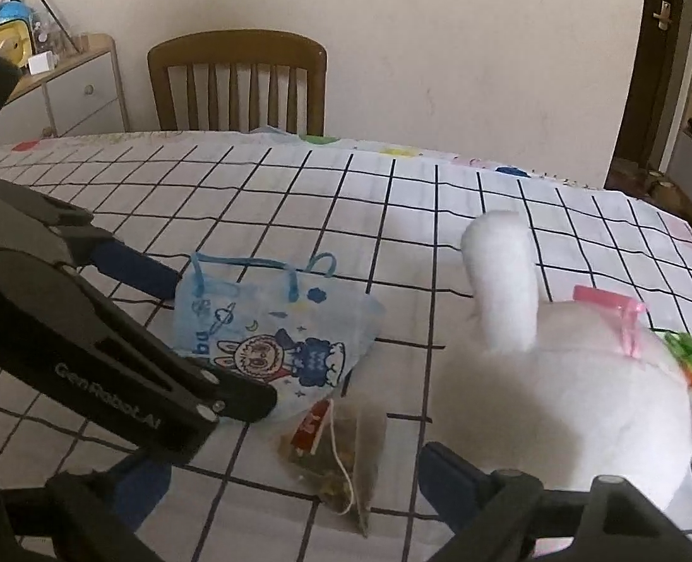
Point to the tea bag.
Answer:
[339,452]

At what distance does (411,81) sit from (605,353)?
1.02 meters

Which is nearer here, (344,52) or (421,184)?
(421,184)

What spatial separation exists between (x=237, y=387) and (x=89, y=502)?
106mm

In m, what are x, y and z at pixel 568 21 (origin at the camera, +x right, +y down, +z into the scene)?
(0.515, -0.602, 0.867)

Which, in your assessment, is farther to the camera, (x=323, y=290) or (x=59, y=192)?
(x=59, y=192)

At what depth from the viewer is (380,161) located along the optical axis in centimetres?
40.6

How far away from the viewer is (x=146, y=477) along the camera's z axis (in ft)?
0.34

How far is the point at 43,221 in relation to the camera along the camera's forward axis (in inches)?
6.79

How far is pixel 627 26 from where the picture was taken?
84.0cm

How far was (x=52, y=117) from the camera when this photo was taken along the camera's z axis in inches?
31.55

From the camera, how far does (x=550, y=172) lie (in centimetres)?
110.7

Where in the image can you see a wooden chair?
[238,79]

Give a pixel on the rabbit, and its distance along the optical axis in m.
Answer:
[560, 389], 0.124 m

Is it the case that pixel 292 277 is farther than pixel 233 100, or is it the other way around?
pixel 233 100

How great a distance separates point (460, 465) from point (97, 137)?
530 mm

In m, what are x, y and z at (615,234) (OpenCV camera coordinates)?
(0.224, -0.044, 0.345)

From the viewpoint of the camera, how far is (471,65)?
97.6 cm

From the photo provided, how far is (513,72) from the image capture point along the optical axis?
97.0 centimetres

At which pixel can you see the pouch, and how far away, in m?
[276, 338], 0.235 m

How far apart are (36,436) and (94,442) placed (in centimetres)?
3.3
